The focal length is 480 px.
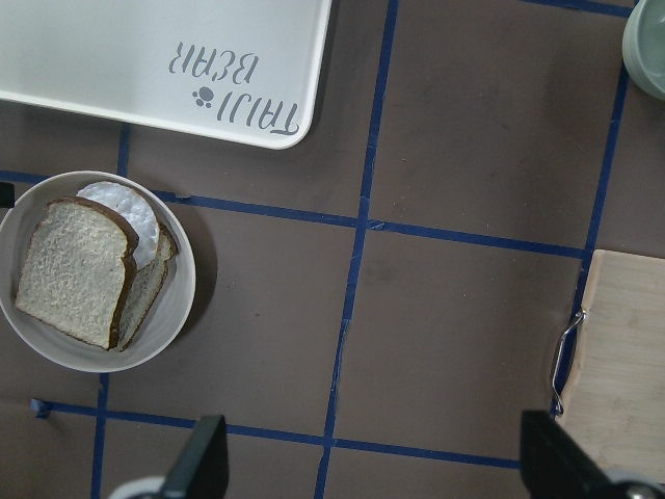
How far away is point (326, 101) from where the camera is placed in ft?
1.56

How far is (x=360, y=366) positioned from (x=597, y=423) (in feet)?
0.84

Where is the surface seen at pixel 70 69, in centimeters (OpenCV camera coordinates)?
(-25.7, -17.5, 46.8)

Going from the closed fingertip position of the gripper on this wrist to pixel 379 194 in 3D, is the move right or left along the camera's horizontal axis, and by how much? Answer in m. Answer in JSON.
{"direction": "right", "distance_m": 0.034}

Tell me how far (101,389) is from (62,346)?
0.202ft

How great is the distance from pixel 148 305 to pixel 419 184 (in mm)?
297

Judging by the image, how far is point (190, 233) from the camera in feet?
1.61

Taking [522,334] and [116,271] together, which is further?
[522,334]

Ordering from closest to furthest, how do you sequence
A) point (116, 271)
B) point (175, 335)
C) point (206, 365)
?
point (116, 271), point (175, 335), point (206, 365)

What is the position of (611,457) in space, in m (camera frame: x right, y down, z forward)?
(0.293, 0.221, 0.509)

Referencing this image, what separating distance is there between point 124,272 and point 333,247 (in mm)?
200

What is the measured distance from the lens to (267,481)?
0.53 metres

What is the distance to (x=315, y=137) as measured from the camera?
0.48 metres

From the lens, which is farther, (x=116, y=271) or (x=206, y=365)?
(x=206, y=365)

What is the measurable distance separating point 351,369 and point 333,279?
99mm

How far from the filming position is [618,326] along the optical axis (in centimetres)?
49.1

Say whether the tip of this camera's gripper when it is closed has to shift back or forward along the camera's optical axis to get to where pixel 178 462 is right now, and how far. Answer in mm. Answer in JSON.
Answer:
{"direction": "back", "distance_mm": 41}

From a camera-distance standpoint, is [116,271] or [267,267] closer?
[116,271]

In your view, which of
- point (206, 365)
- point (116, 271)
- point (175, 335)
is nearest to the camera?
point (116, 271)

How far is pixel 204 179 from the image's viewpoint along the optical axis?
0.48m

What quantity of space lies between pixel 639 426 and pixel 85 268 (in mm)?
581

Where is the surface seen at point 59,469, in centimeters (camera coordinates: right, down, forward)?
(-29.9, 23.9, 52.3)

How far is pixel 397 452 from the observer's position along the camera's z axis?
523 millimetres

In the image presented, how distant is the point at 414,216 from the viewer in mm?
490

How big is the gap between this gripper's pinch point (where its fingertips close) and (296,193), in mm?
349

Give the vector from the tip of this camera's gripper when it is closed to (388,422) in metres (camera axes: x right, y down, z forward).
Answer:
(0.045, 0.128, 0.358)

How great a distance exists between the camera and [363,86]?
0.47m
